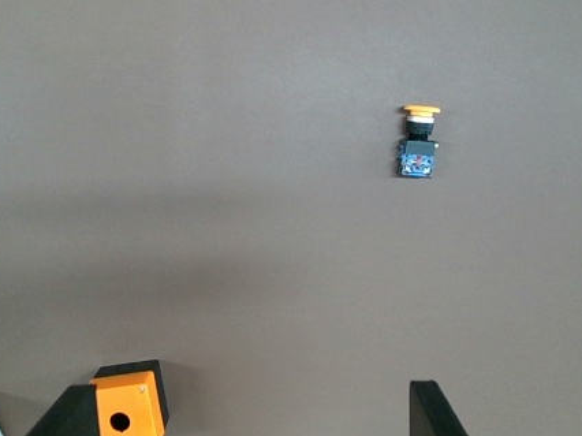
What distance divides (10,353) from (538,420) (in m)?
0.629

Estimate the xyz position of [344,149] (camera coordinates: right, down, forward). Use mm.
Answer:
(60, -76, 585)

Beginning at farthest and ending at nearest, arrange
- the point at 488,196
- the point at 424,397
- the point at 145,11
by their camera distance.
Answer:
the point at 488,196 → the point at 145,11 → the point at 424,397

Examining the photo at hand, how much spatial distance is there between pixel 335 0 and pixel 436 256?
0.305 m

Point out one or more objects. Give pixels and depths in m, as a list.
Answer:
- table [254, 435]: 0.635 m
- orange box [129, 414]: 0.564 m

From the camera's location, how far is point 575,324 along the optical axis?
0.623m

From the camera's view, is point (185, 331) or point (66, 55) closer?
point (66, 55)

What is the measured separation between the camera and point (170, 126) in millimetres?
576

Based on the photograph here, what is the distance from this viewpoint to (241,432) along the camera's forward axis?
0.634 meters

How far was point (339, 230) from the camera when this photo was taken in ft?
1.964

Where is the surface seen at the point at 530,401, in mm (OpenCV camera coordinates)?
(286, 218, 637)

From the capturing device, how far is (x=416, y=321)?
2.026 ft

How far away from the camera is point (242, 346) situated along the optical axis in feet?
2.025

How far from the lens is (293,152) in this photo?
0.584 metres

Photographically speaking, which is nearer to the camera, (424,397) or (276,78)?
(424,397)

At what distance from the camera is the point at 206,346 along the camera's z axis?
2.021ft

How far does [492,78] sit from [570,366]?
0.352 metres

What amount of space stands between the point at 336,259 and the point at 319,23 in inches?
10.22
